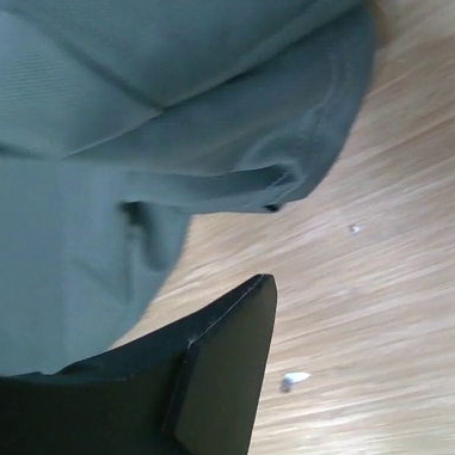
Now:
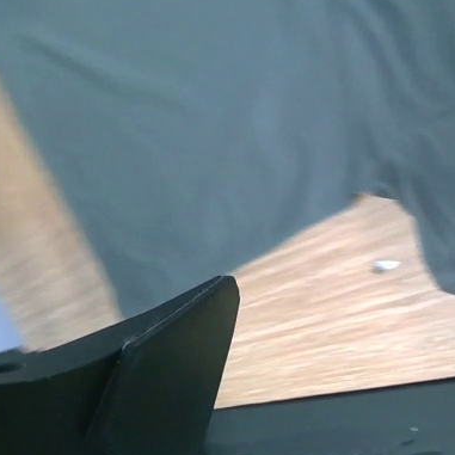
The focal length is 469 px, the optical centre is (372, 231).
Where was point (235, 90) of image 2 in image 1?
[48, 167]
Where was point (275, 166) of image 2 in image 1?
[127, 264]
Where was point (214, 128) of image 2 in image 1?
[30, 214]
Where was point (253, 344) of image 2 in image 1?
hidden
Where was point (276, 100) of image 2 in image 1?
[109, 184]
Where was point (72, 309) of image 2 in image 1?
out of view
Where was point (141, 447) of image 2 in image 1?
on the gripper
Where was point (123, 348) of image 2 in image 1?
on the gripper
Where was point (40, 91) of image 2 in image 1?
out of view
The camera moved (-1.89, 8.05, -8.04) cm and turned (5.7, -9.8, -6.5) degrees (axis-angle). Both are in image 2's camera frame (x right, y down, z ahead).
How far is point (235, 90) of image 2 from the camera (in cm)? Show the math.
Same point in image 1: (48, 167)
Lens distortion: too large to triangulate
Depth by eye ≈ 34.4 cm
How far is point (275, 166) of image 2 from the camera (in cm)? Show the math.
Same point in image 1: (127, 264)
Lens distortion: small
Corrected for the turn = (127, 264) rotated by (-5.7, 9.8, 6.5) degrees = (215, 285)
Parallax in y = 285 - 166 = 119 px
Pixels from centre = 285 - 231 = 54 px
Depth = (focal length × move down - pixels from centre × move ahead) / parallax = (469 × 8.05 - 54 × (-8.04)) / 119 = (3775.45 - (-434.16)) / 119 = 4209.61 / 119 = 35.4 cm
